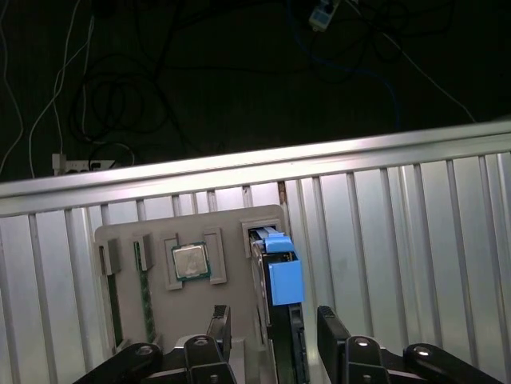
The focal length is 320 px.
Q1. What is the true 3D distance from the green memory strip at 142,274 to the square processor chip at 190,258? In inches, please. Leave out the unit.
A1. 2.0

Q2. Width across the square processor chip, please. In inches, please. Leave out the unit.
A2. 1.4

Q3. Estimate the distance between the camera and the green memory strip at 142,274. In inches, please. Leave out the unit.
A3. 12.8

